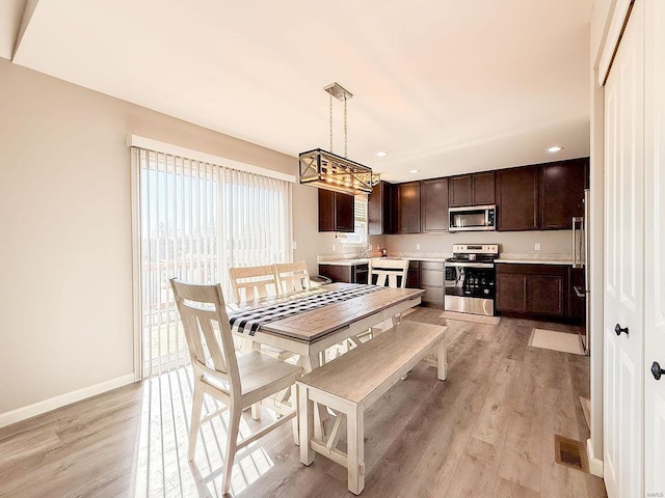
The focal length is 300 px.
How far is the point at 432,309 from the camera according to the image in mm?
5281

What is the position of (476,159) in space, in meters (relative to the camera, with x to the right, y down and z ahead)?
(2.11, -1.32, 4.35)

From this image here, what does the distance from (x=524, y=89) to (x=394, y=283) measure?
2.11m

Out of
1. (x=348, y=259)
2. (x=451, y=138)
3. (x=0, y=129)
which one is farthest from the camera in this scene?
(x=348, y=259)

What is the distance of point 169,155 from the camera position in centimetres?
291

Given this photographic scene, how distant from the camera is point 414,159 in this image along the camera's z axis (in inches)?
170

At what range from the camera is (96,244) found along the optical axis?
8.11 feet

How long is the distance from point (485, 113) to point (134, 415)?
3.99 meters

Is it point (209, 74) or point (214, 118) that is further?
point (214, 118)

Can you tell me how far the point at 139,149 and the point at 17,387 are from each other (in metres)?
2.04

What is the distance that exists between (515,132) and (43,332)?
482 centimetres

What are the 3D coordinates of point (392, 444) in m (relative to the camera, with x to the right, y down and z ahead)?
(0.37, 1.21, 1.83)

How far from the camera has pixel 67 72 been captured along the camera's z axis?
2197mm

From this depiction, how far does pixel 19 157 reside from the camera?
6.93 ft

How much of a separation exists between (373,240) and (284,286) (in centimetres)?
355

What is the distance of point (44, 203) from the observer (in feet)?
7.25

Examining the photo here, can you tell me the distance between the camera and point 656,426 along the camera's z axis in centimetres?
85

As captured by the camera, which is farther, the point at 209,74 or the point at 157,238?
the point at 157,238

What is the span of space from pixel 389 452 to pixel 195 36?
2776 mm

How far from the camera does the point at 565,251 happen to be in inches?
186

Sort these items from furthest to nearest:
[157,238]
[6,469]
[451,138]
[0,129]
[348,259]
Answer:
[348,259] > [451,138] > [157,238] > [0,129] > [6,469]

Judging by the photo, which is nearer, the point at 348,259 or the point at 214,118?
the point at 214,118

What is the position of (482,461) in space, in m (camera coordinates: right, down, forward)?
(0.85, 1.20, 1.68)
